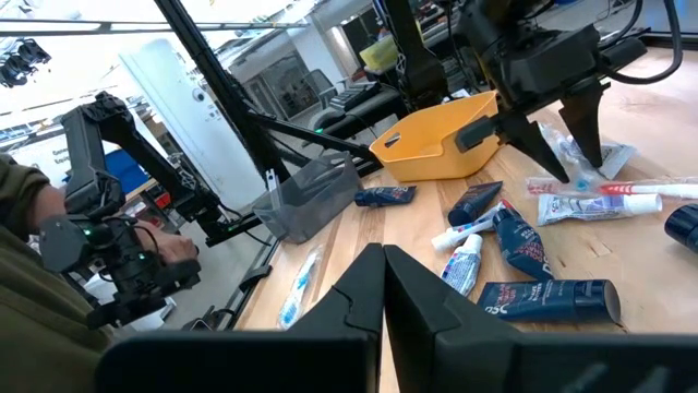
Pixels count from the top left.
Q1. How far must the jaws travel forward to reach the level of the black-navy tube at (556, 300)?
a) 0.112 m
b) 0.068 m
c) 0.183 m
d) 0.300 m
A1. a

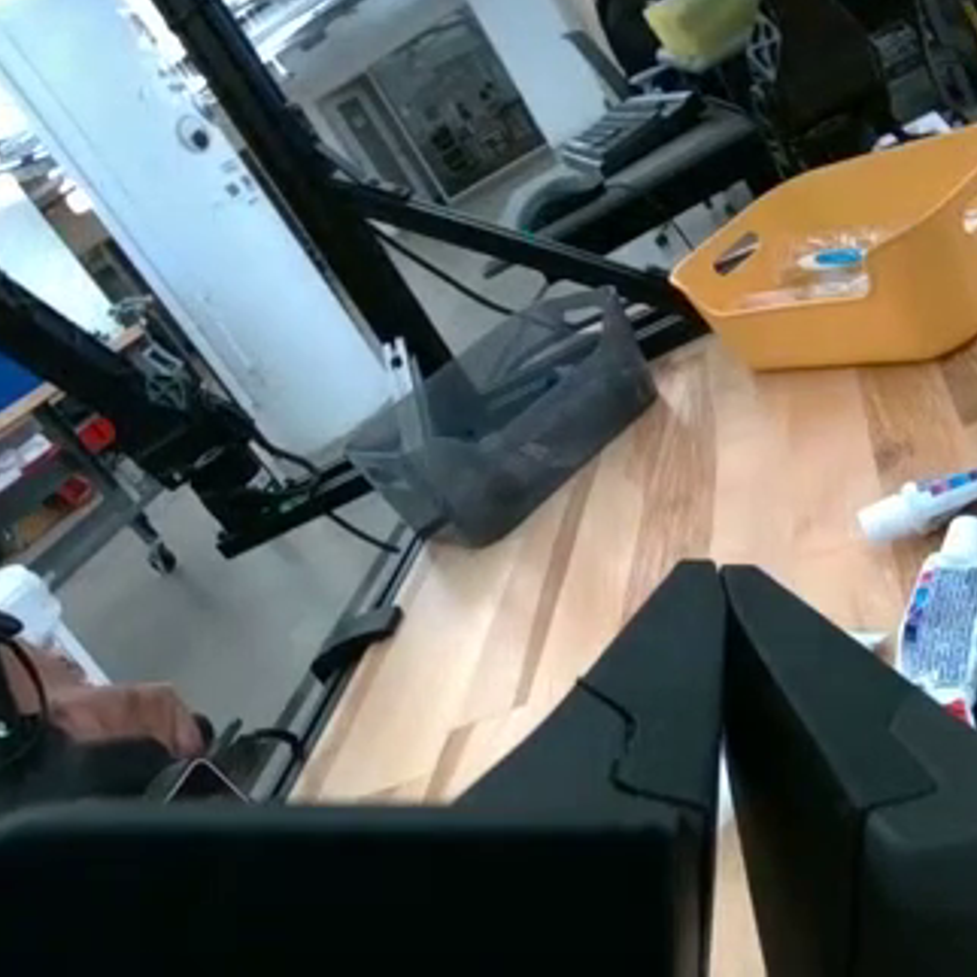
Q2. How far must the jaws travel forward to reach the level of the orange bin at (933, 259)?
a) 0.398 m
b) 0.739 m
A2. a

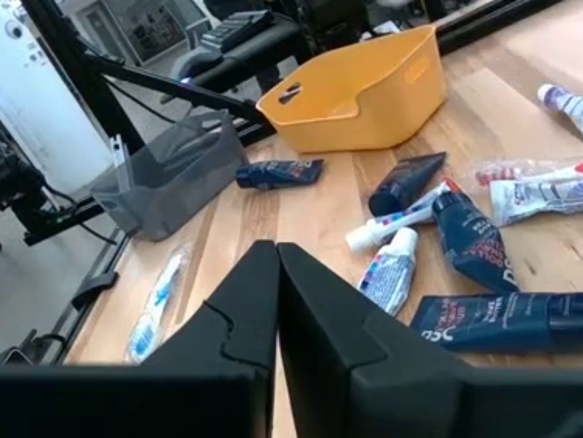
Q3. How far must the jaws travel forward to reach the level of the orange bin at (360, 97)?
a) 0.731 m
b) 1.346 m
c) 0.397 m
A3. c

